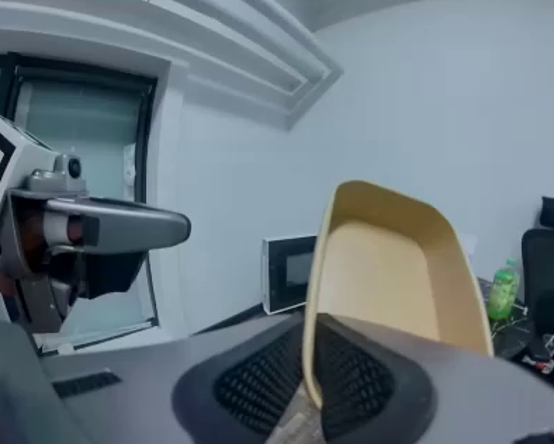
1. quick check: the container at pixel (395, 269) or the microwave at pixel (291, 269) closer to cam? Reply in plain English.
Comparing the container at pixel (395, 269) with the microwave at pixel (291, 269), the nearer to the camera is the container.
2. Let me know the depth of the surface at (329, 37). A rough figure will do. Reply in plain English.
The distance between the camera and the surface at (329, 37) comes out to 135 cm.
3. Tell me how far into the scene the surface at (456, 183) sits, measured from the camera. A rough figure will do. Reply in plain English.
The surface at (456, 183) sits 91 cm from the camera.
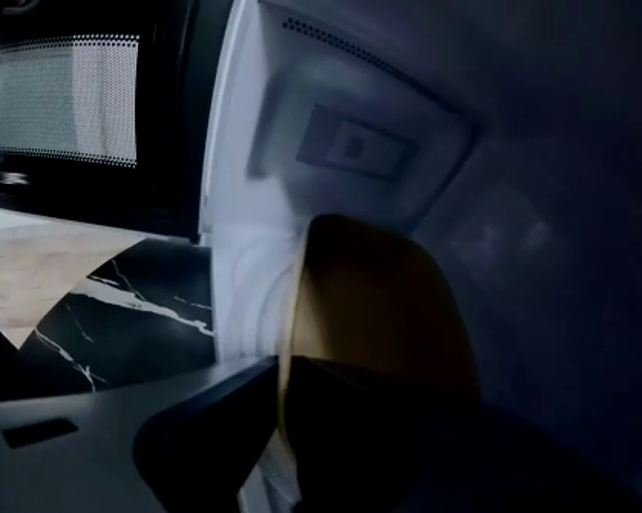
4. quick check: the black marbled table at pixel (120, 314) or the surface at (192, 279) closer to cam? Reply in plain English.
Comparing the black marbled table at pixel (120, 314) with the surface at (192, 279), the nearer to the camera is the black marbled table at pixel (120, 314).
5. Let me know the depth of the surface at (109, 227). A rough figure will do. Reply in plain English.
The distance between the camera and the surface at (109, 227) comes out to 18 cm.
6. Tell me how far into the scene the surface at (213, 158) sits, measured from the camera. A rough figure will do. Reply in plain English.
The surface at (213, 158) sits 15 cm from the camera.
